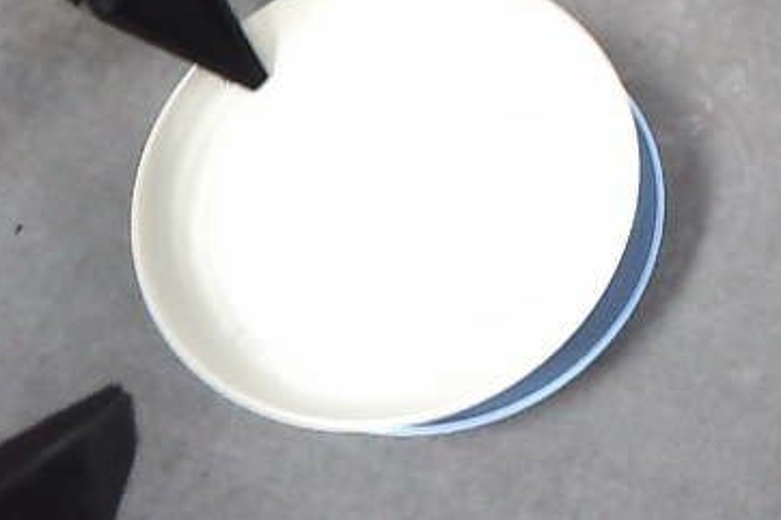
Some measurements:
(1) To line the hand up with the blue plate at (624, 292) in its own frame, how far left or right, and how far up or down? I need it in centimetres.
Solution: 5.3 right and 10.7 down
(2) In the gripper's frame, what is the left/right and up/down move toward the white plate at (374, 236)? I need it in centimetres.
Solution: 4.9 left and 9.9 down
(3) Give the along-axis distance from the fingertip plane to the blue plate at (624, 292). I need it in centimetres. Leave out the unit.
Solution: 23.6
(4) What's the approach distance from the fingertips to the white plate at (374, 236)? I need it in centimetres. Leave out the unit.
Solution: 27.2
